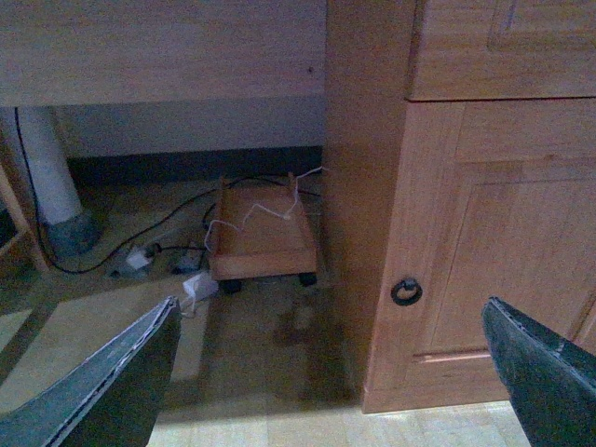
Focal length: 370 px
The wooden cabinet door at (484, 234) or the spot at (576, 21), farther from camera? The wooden cabinet door at (484, 234)
Can you estimate how far the spot at (576, 21) is from the wooden cabinet door at (484, 234)? Round it. Spell it out. Twenty-three centimetres
Quick one: depth of the spot at (140, 278)? Round it. Spell it out. One hundred five centimetres
Tell me: the spot at (393, 172) or the spot at (175, 230), which is nearer the camera? The spot at (393, 172)
The spot at (392, 350) is less than 26 centimetres from camera, true? No
The spot at (416, 162) and the spot at (22, 198): how much farther off is the second one? Round it. Spell it out. Fifty-seven centimetres
How far is it from the spot at (22, 198) over to the spot at (175, 230)? Round it. Spell it out. Forty-six centimetres
